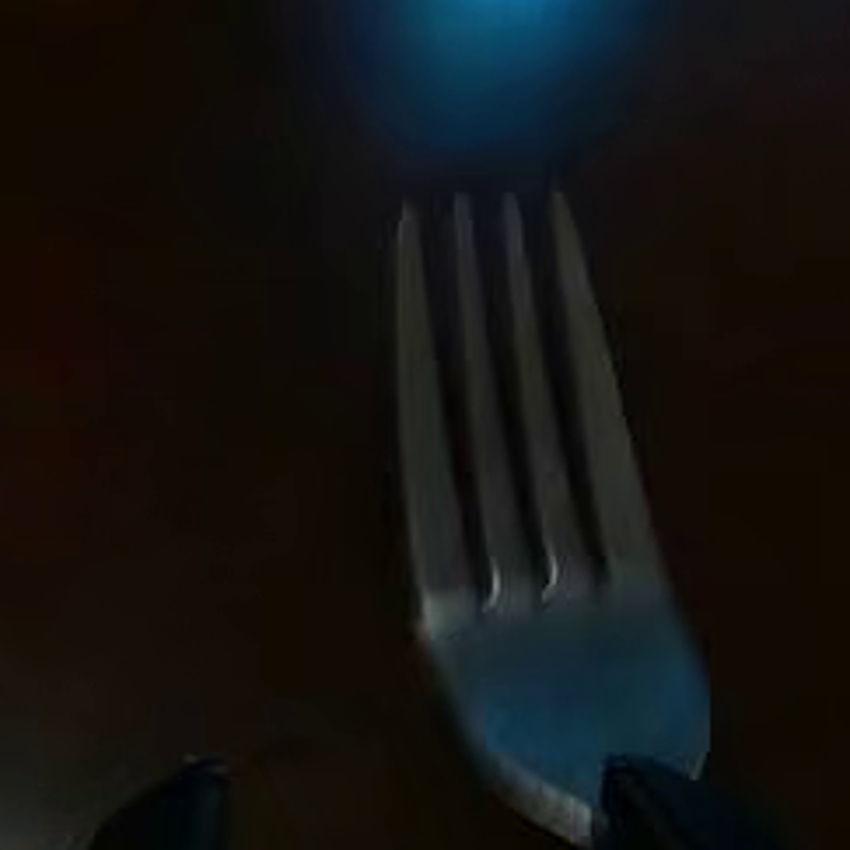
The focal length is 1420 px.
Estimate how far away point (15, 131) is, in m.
0.145
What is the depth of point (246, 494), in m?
0.127
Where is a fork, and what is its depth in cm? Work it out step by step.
Pixel: (536, 501)
Opposite edges: (408, 546), (640, 480)
Size in pixels = sqrt((640 - 408)^2 + (546 - 480)^2) = 241 px
Actual size: about 2.2 cm
Depth = focal length * actual size / size in pixels = 1420 * 2.2 / 241 = 13.0 cm
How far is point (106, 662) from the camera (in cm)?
11.9
